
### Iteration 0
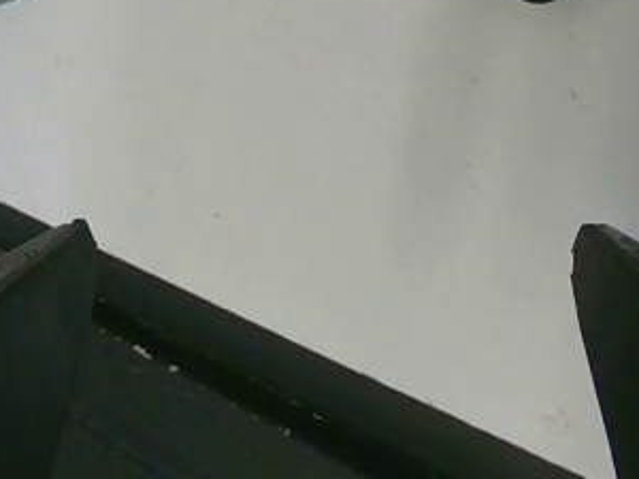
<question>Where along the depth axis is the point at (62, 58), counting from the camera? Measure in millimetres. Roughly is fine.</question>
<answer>480</answer>
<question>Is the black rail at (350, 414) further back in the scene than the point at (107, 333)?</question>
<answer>No.</answer>

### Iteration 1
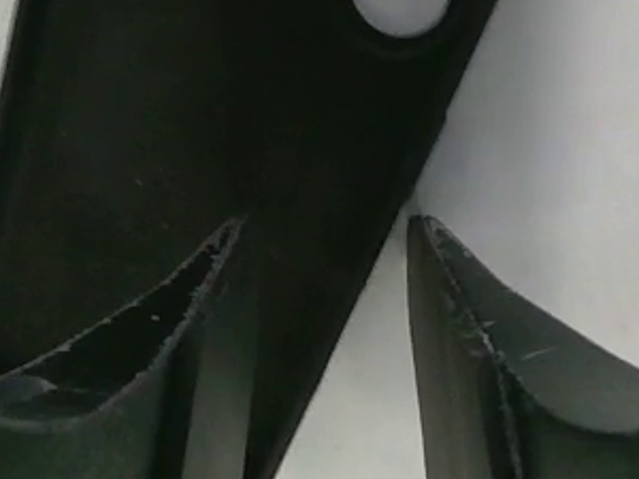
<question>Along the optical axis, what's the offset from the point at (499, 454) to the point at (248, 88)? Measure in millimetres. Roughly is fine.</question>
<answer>71</answer>
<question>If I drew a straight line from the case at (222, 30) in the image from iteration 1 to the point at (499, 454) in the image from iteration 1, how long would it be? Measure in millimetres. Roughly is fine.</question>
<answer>94</answer>
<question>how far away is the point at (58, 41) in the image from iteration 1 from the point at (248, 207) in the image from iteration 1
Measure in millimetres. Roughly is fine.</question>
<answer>48</answer>
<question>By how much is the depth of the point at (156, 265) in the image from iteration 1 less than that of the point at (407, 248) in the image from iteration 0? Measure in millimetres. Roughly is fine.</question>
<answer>174</answer>
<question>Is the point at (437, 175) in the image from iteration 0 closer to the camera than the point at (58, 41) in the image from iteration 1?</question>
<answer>No.</answer>
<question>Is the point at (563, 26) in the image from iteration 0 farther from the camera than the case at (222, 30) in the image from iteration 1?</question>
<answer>Yes.</answer>
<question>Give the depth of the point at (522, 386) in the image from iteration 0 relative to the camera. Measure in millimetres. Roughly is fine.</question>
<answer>320</answer>
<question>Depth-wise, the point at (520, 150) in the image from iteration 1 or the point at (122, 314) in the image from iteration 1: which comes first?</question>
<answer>point at (122, 314) in the image from iteration 1</answer>
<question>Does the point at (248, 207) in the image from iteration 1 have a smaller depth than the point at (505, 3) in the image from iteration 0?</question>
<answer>Yes.</answer>
